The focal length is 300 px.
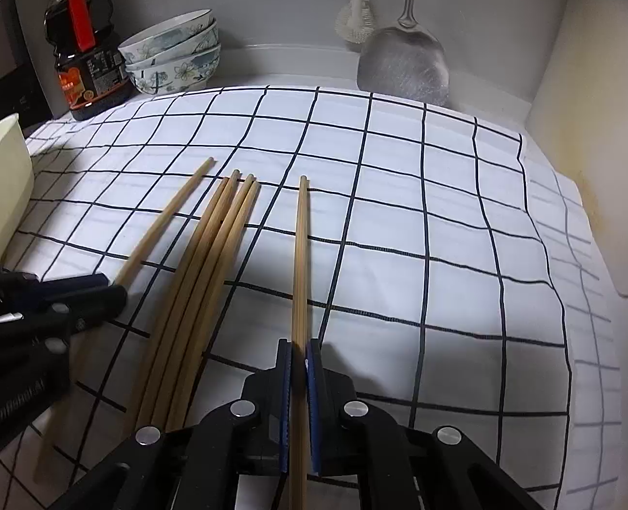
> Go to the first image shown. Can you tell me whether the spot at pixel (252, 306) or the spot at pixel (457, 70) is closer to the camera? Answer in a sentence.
Depth-wise, of the spot at pixel (252, 306) and the spot at pixel (457, 70), the nearer is the spot at pixel (252, 306).
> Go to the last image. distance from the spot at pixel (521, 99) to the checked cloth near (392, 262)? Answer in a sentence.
The distance of the spot at pixel (521, 99) from the checked cloth near (392, 262) is about 349 millimeters.
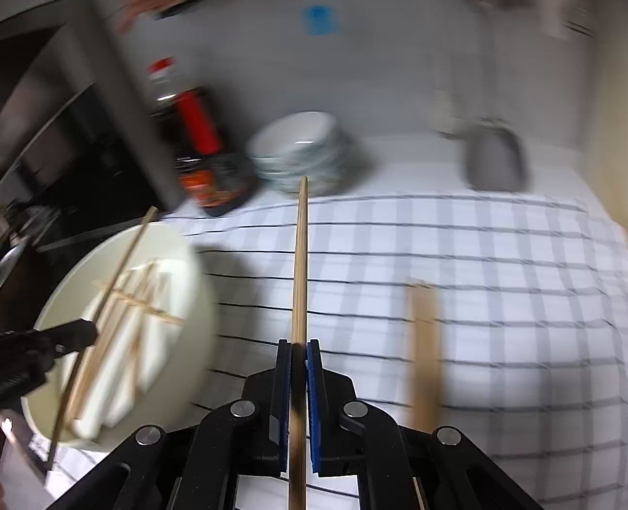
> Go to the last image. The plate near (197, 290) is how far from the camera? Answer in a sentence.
The estimated depth of the plate near (197, 290) from the camera is 246 millimeters.
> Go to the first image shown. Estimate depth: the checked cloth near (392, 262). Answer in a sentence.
From the lens, the checked cloth near (392, 262) is about 155 millimeters away.
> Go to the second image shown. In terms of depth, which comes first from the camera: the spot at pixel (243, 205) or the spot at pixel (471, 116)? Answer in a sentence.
From the camera's viewpoint, the closer of the spot at pixel (243, 205) and the spot at pixel (471, 116) is the spot at pixel (471, 116).
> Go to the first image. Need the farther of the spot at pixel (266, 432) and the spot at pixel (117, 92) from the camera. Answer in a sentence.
Out of the spot at pixel (266, 432) and the spot at pixel (117, 92), the one further from the camera is the spot at pixel (117, 92).
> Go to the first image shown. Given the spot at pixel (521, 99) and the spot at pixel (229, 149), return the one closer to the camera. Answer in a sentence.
When the spot at pixel (521, 99) and the spot at pixel (229, 149) are compared by distance to the camera, the closer is the spot at pixel (229, 149).
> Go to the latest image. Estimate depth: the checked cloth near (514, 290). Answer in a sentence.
Along the camera's viewing axis, the checked cloth near (514, 290) is 240 millimeters out.
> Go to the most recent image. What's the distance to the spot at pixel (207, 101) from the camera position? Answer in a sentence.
Relative to the camera, the spot at pixel (207, 101) sits at a depth of 360 millimeters.
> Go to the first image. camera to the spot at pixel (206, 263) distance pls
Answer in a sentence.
The depth of the spot at pixel (206, 263) is 148 millimeters.
